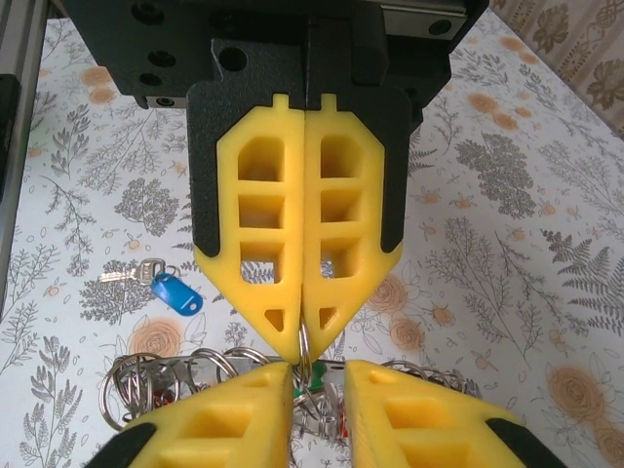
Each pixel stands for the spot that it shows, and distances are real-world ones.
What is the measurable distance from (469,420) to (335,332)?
41 mm

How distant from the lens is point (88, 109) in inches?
17.09

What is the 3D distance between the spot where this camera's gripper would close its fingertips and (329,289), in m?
0.022

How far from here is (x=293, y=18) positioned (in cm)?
8.9

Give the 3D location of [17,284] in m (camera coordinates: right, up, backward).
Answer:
(-0.248, -0.042, -0.313)

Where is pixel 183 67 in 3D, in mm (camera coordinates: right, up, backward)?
(-35, 45, -102)

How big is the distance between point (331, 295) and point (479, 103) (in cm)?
50.2

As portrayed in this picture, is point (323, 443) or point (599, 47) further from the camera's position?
point (599, 47)

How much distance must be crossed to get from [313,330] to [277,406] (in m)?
0.028

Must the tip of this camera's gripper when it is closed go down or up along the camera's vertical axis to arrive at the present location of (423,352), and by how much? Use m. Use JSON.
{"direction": "down", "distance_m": 0.062}

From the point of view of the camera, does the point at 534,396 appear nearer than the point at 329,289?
No

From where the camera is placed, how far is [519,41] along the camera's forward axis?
612 millimetres

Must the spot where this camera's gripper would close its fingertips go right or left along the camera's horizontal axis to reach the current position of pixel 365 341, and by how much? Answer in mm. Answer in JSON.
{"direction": "right", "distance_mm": 40}

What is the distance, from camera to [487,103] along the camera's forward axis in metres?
0.510

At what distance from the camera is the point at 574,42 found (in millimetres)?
568

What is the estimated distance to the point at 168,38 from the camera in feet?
0.296

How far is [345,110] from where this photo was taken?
0.296 ft

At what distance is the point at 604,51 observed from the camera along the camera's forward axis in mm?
530

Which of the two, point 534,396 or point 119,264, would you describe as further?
point 119,264

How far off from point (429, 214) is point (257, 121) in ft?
1.101

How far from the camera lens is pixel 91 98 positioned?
44.4cm

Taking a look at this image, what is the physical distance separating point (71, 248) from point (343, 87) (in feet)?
1.103

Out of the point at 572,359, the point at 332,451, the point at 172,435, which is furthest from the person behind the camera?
the point at 572,359

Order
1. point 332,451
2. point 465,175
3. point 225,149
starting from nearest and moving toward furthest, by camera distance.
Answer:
point 225,149, point 332,451, point 465,175

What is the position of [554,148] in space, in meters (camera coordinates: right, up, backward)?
(0.299, 0.106, -0.471)

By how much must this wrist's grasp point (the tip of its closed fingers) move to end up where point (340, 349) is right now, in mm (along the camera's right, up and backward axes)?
(20, -58, -215)

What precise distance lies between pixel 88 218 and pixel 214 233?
328 millimetres
